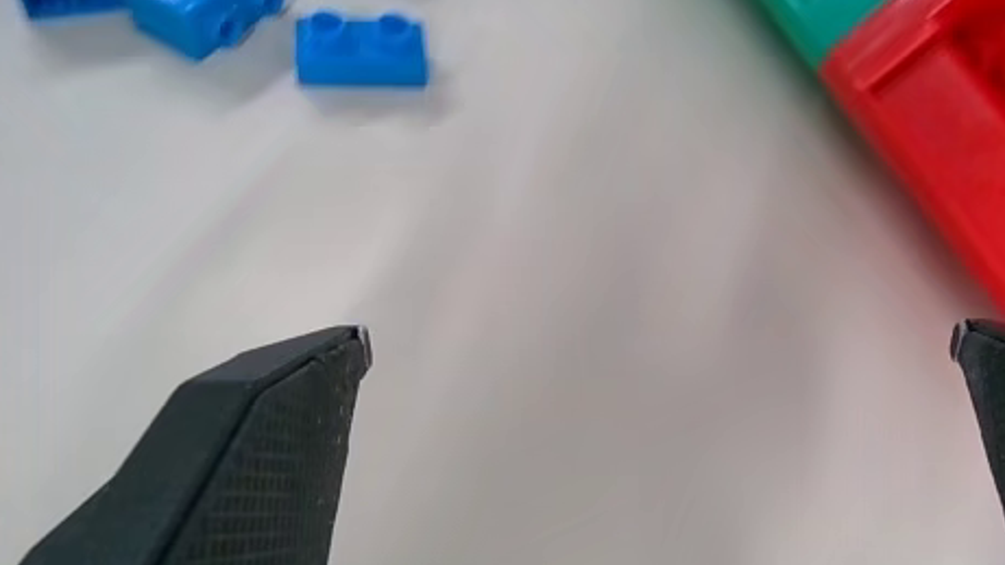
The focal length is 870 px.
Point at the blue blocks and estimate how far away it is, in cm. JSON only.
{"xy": [365, 51], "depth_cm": 21.5}
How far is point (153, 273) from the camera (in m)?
0.18
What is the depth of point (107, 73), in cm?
20.5
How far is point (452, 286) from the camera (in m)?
0.19
